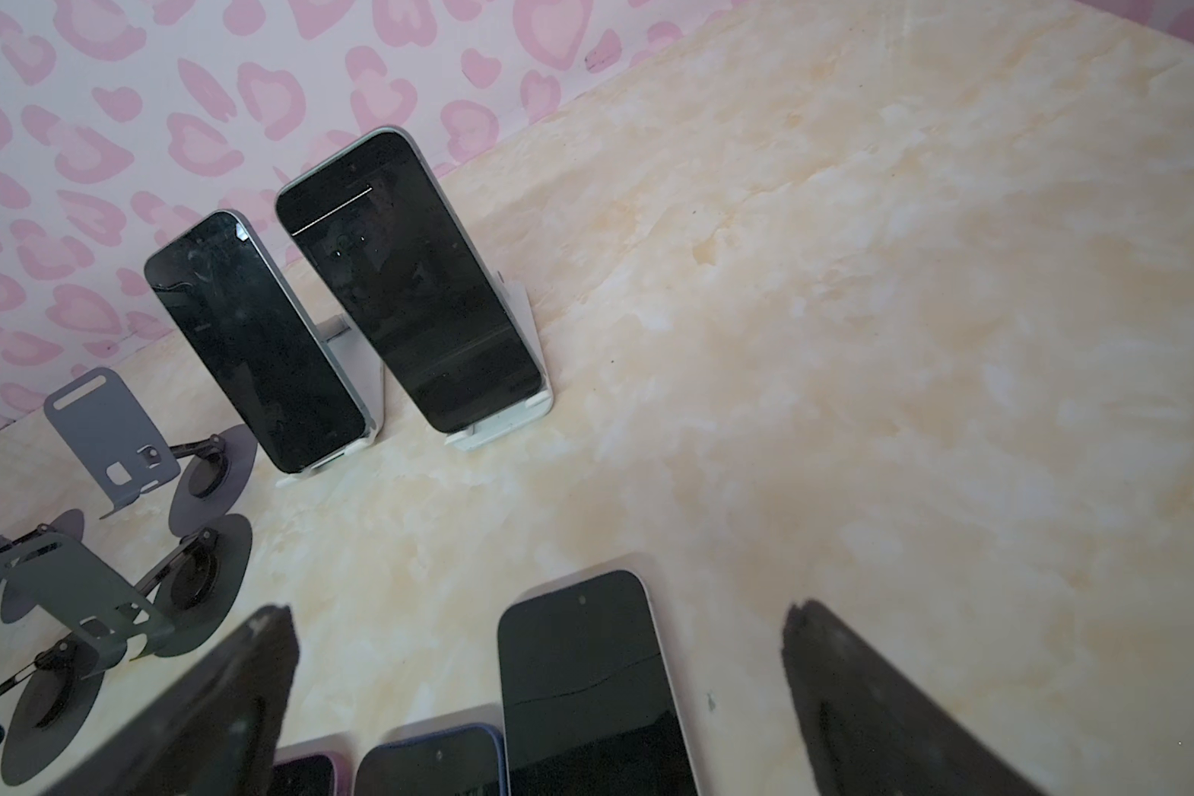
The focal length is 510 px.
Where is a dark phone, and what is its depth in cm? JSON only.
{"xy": [592, 724], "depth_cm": 19.2}
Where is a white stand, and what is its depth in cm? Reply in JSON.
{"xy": [526, 410], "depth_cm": 28.7}
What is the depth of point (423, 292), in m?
0.252
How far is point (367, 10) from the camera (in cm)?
44.0
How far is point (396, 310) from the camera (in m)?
0.256
